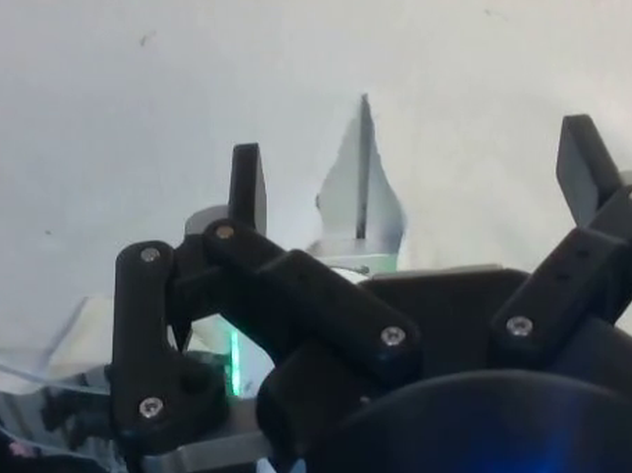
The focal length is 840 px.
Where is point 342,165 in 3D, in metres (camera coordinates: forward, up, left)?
(0.655, 0.055, -0.020)

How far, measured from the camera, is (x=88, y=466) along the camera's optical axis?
1022 millimetres

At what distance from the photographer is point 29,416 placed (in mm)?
911

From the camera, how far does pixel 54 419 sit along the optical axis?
906 millimetres

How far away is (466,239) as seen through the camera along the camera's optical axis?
28.48 inches

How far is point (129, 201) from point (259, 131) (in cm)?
12.6

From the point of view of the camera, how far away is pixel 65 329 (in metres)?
0.793

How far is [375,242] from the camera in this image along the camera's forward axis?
717mm

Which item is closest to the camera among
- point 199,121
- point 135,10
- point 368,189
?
point 135,10

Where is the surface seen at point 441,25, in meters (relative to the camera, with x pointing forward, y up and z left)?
(0.567, 0.139, -0.083)

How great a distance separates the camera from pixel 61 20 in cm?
55.0

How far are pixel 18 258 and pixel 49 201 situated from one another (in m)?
0.078

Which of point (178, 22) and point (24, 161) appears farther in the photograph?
point (24, 161)

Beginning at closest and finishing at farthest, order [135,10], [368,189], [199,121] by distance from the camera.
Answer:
[135,10], [199,121], [368,189]

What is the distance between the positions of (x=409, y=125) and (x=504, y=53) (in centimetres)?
8.5

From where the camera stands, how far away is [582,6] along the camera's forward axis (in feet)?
1.842

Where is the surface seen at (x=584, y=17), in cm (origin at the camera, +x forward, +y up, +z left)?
(56.8, 14.4, -17.6)

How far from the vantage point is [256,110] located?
61.2 cm

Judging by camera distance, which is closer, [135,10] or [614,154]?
[135,10]

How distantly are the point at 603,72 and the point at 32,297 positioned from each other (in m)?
0.508

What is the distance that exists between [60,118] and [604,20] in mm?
380

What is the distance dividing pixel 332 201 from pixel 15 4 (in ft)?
0.902

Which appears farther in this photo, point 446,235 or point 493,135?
point 446,235
